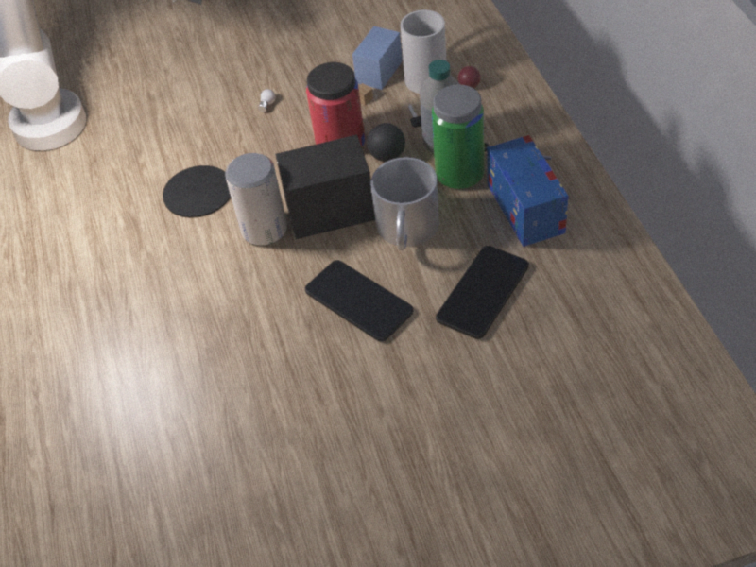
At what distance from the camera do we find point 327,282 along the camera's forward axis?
1419 mm

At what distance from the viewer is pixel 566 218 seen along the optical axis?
142.5 centimetres

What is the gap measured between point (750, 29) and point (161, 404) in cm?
89.5

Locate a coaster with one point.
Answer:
(197, 192)

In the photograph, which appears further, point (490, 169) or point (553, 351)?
point (490, 169)

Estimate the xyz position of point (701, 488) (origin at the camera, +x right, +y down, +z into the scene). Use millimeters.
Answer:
(364, 230, 1193)

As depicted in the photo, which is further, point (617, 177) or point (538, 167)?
point (617, 177)

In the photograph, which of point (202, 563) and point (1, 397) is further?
point (1, 397)

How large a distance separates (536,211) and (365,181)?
0.232 meters

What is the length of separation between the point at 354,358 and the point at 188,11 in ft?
2.661

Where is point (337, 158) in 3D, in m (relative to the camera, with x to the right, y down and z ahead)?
(-0.055, -0.170, 1.439)

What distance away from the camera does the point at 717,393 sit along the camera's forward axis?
1.269 m

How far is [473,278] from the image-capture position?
140.2 centimetres

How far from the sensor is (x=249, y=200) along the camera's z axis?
1408 millimetres

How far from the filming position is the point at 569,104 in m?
2.084

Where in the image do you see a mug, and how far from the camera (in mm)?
(421, 45), 1582 mm

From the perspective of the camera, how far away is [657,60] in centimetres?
165.6

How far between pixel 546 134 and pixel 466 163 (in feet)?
0.563

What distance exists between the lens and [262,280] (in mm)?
1442
